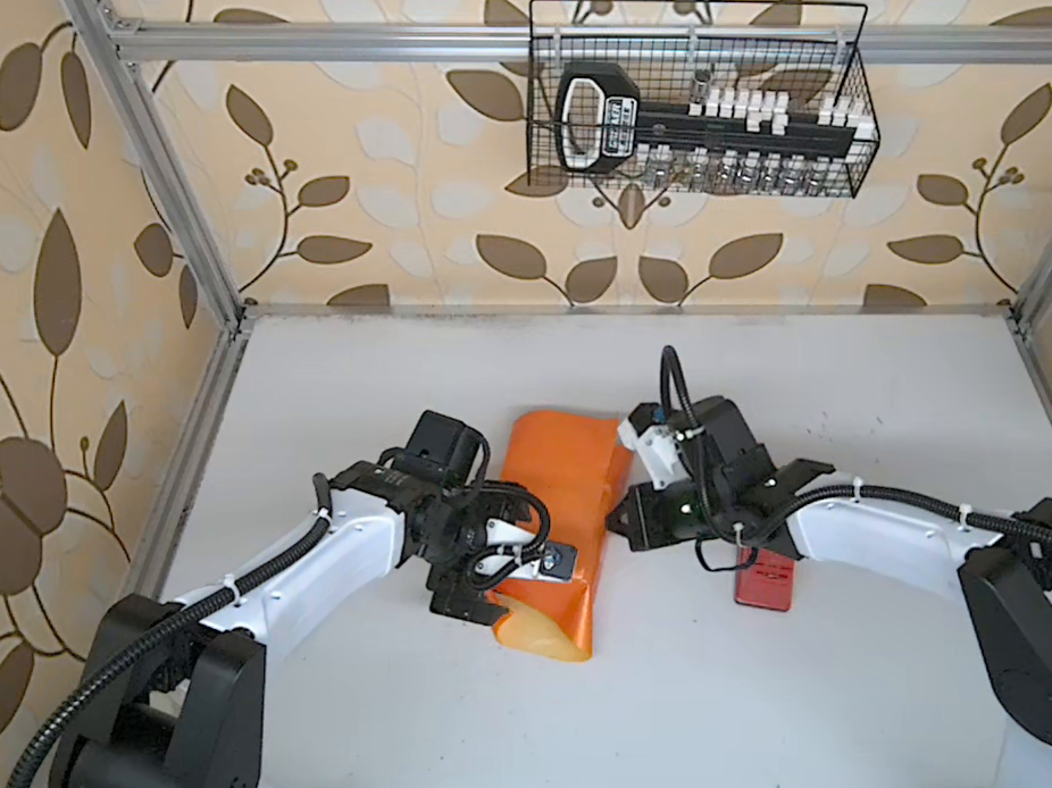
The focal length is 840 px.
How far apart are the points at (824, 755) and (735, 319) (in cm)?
60.9
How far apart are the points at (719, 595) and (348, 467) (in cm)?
47.1
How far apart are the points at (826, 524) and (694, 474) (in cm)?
15.4
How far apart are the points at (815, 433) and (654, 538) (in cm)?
36.4
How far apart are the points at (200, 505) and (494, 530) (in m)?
0.47
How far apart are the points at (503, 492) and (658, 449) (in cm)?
16.5
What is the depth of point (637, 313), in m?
1.26
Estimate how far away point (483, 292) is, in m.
1.24
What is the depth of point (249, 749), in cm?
47.0
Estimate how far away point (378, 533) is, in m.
0.60
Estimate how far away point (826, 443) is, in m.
1.09
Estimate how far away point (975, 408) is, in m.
1.12
